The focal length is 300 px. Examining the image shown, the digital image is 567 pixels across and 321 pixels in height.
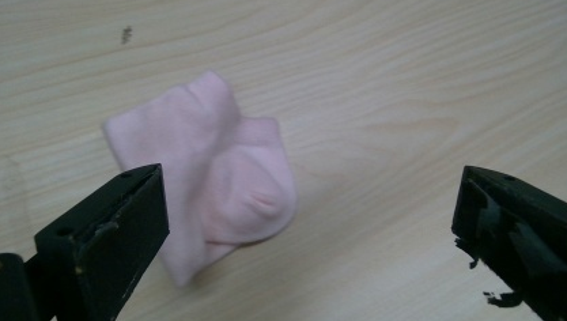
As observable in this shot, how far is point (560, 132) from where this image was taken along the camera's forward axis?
0.212 m

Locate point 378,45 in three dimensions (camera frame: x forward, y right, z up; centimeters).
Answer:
(22.0, 7.1, 8.6)

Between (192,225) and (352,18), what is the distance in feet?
0.626

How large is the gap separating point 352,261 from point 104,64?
0.646 feet

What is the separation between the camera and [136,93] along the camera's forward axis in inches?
7.29

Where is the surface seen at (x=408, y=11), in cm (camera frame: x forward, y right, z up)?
(23.5, 10.1, 12.0)

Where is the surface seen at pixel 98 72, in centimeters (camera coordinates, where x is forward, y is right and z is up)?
(18.7, -11.8, 5.6)

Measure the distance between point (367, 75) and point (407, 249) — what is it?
0.391 feet

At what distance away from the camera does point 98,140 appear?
172mm

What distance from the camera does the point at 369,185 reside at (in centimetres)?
18.2

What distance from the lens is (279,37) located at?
21.2 cm

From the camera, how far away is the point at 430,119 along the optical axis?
20.3 cm

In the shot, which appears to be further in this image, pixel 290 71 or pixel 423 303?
pixel 290 71

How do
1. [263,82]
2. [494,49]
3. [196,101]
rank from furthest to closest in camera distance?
[494,49] → [263,82] → [196,101]

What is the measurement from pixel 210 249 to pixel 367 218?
9.2 cm

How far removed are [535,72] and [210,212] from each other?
0.865ft

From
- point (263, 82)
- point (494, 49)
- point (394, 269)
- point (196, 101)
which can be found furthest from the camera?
point (494, 49)

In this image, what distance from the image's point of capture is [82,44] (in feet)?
0.631

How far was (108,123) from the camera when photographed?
0.414 ft

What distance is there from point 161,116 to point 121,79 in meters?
0.075

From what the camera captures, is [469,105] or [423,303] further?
[469,105]

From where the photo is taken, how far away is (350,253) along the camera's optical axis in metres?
0.167

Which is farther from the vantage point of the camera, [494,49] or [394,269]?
[494,49]
